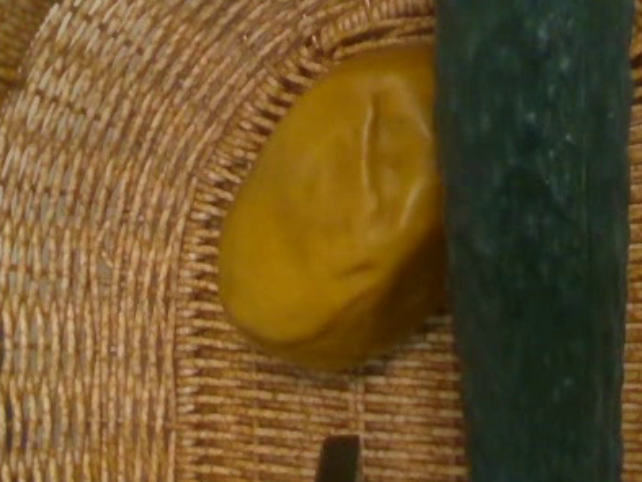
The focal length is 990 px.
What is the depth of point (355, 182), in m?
0.218
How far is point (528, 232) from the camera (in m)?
0.189
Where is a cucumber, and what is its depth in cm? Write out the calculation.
Location: (541, 226)
Opposite edges: (449, 257), (628, 260)
Span in the image = √((628 - 449)² + (260 - 257)²) = 179 px
True span ≈ 3.6 cm
Depth = focal length × true span / span in the image = 990 × 3.6 / 179 = 19.9 cm
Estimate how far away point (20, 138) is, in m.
0.274
